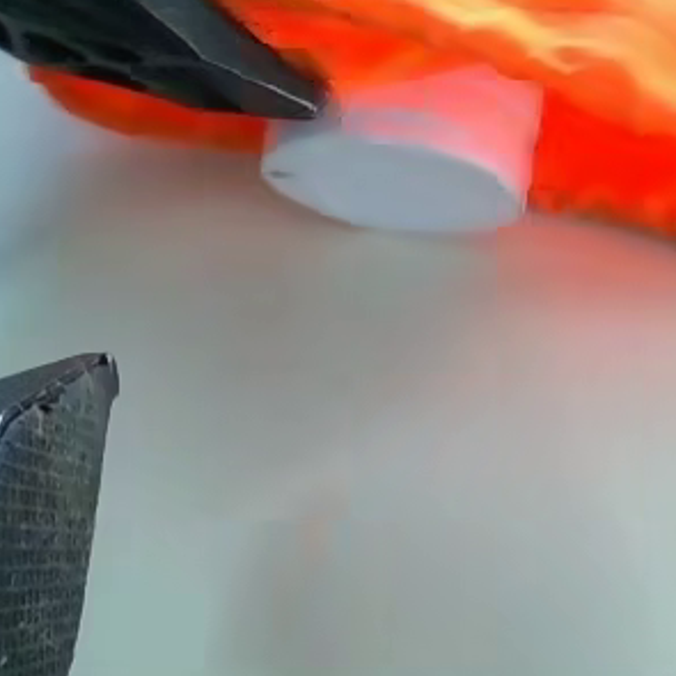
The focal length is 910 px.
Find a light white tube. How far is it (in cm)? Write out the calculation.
Location: (402, 150)
Edge pixels: (264, 150), (532, 150)
Size in pixels = 532 − 264 = 268 px
Real size ≈ 4.2 cm
Distance = focal length × real size ÷ size in pixels = 910 × 4.2 ÷ 268 = 14.3 cm
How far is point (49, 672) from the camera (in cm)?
7.6
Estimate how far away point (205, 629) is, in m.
0.118
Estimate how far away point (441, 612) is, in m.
0.116
